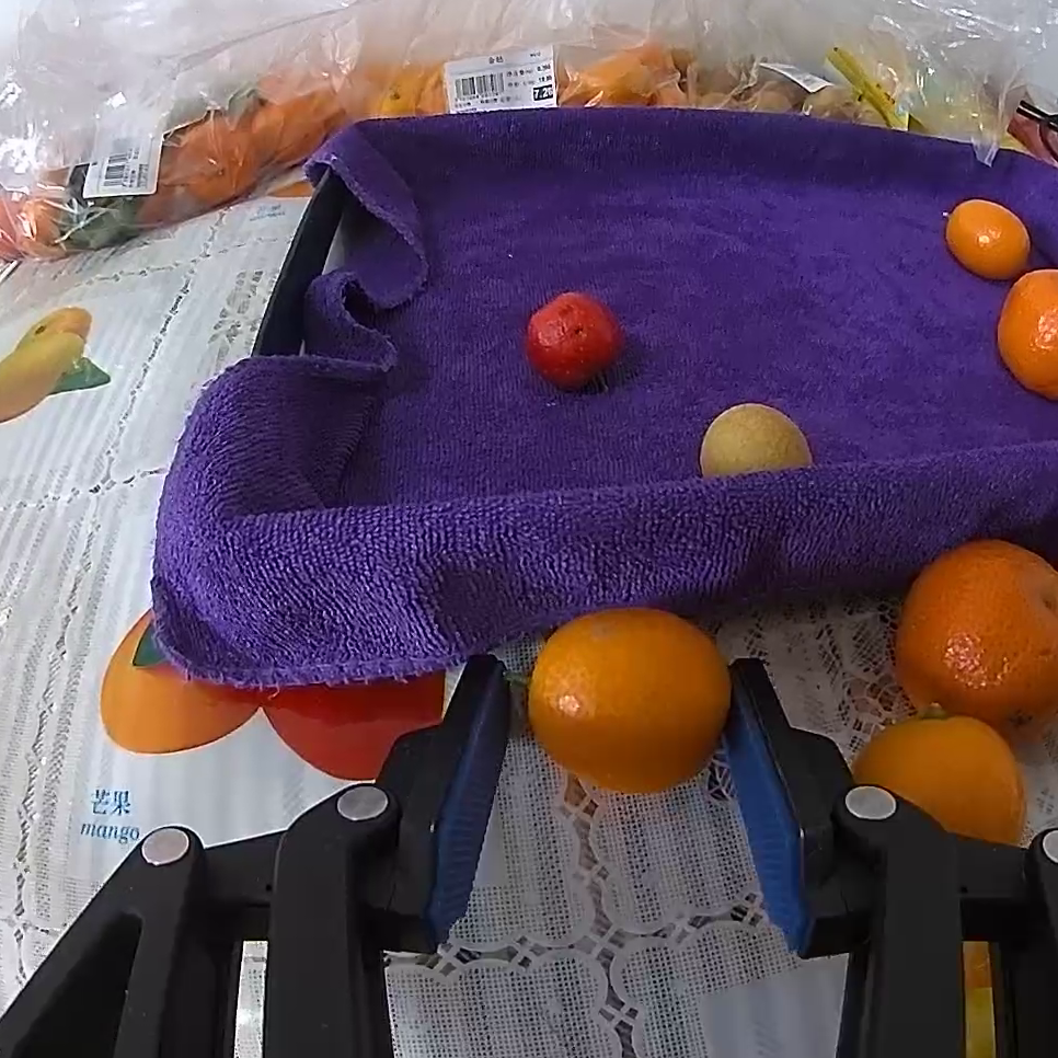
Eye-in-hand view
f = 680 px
**Question:** Does hugging the left side of the frame give less or more clearance from the purple towel at pixel <366, 527> than hugging the right side?
(A) less (B) more
**Answer:** (A) less

**Question:** Would it be false to say the small yellow fruit at pixel <749, 438> is to the left of the small red fruit at pixel <573, 344> from the camera's view?
(A) yes (B) no
**Answer:** (A) yes

**Question:** If I poke the purple towel at pixel <366, 527> on its left side, will it slide toward the centre of the photo?
(A) no (B) yes
**Answer:** (B) yes

**Question:** Numbering them 1 and 2 from the left in this photo, which gets number 1, the small yellow fruit at pixel <749, 438> or the small red fruit at pixel <573, 344>?
(A) the small yellow fruit (B) the small red fruit
**Answer:** (B) the small red fruit

